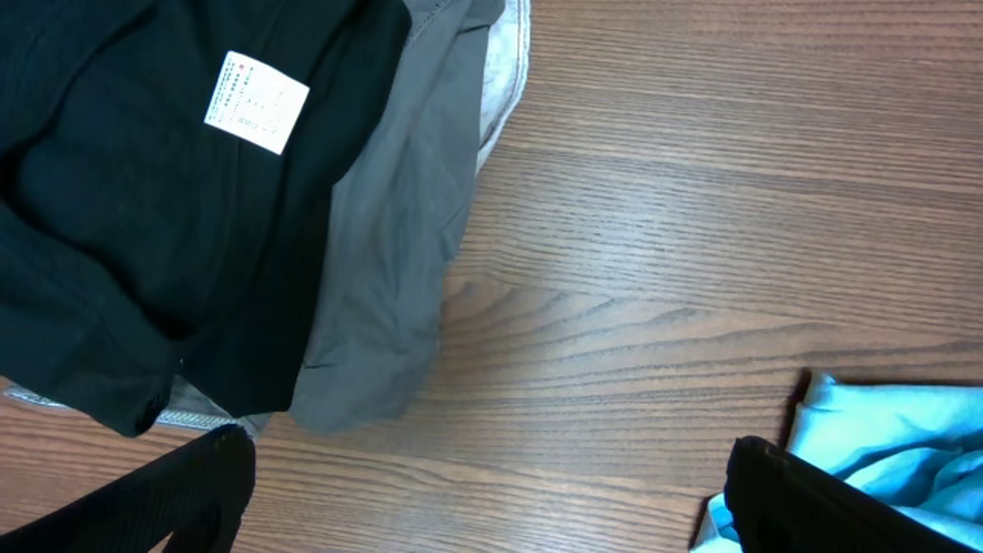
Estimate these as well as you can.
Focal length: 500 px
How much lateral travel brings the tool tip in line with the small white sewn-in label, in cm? left 8.1 cm
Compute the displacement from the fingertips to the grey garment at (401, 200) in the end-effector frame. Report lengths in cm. left 4.3 cm, up 0.0 cm, forward 16.0 cm
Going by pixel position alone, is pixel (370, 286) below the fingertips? no
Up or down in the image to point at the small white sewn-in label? up
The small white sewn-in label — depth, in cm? 17.2 cm
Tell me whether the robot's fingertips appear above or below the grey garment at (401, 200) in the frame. below
